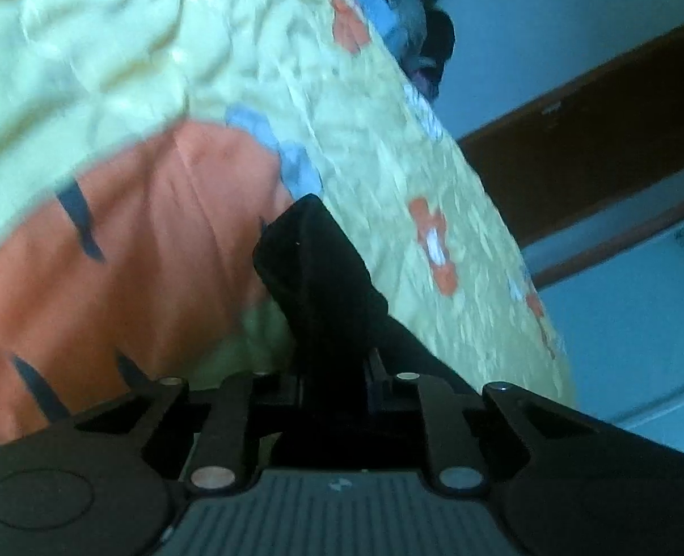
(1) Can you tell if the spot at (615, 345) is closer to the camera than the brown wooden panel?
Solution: yes
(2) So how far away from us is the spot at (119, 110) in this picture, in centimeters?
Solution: 15 cm
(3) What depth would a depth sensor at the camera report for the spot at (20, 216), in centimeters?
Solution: 10 cm
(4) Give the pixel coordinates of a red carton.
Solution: I can't see the red carton here.
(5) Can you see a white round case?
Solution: no
